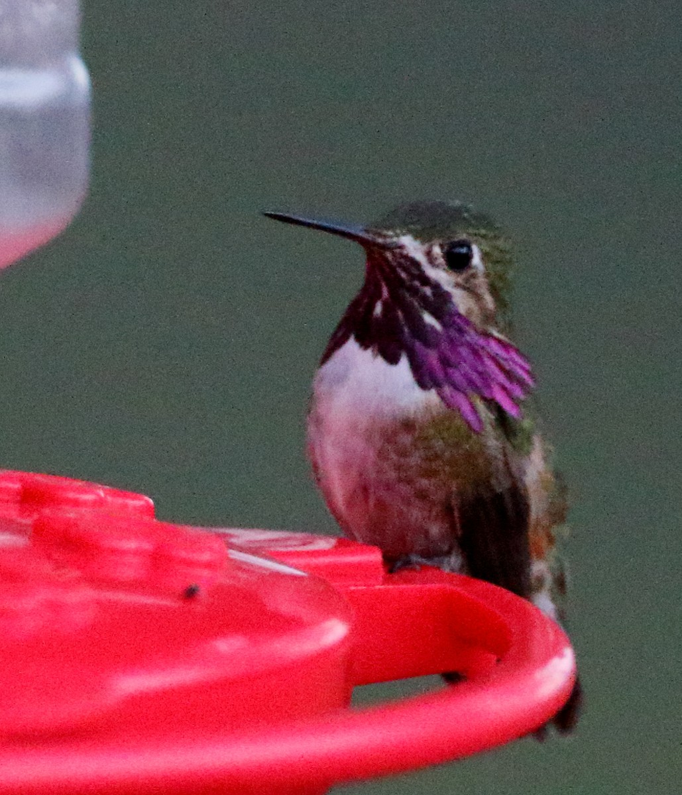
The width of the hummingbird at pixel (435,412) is three centimetres.
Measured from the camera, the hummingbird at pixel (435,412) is twenty-five centimetres away.
